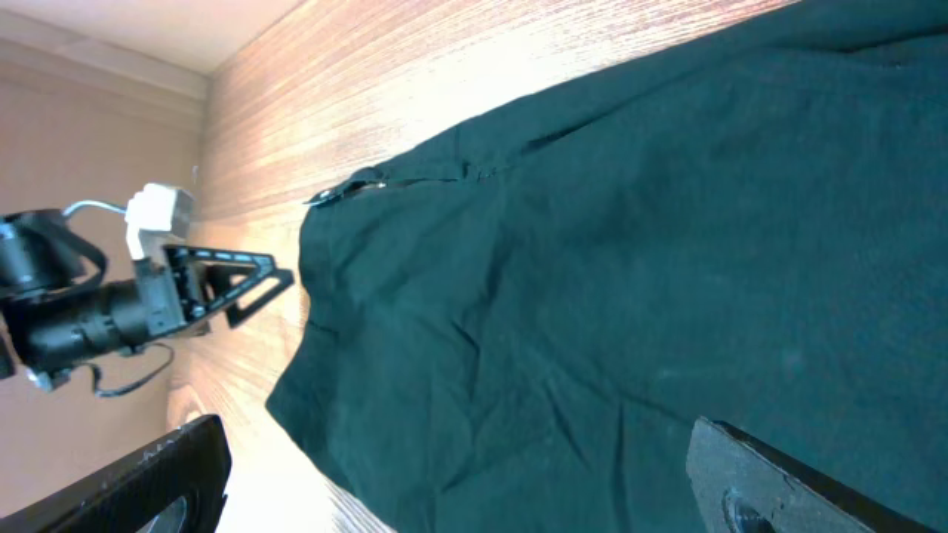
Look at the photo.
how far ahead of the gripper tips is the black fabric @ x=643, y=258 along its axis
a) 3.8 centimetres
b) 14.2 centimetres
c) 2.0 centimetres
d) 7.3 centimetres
b) 14.2 centimetres
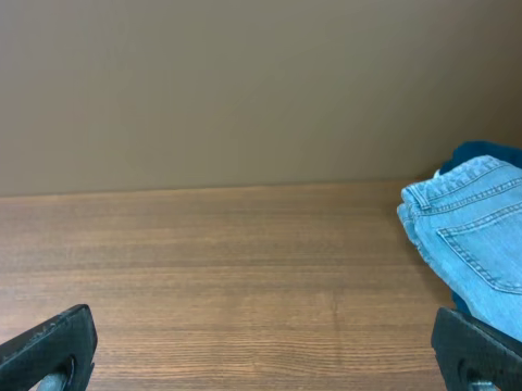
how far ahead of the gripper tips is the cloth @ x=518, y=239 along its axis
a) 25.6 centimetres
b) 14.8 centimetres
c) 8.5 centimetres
a) 25.6 centimetres
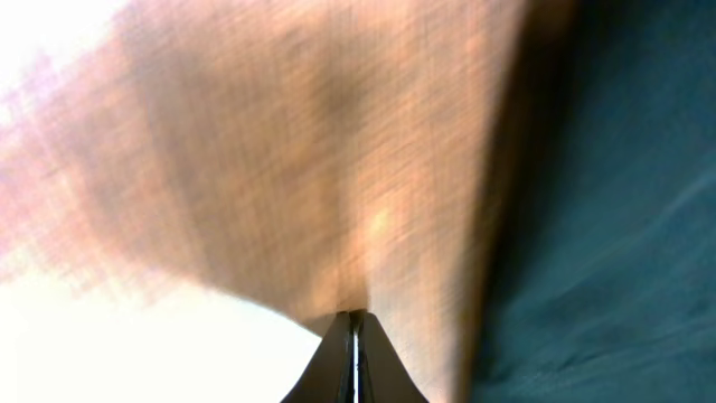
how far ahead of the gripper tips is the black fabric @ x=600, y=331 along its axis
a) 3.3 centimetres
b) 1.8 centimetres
a) 3.3 centimetres
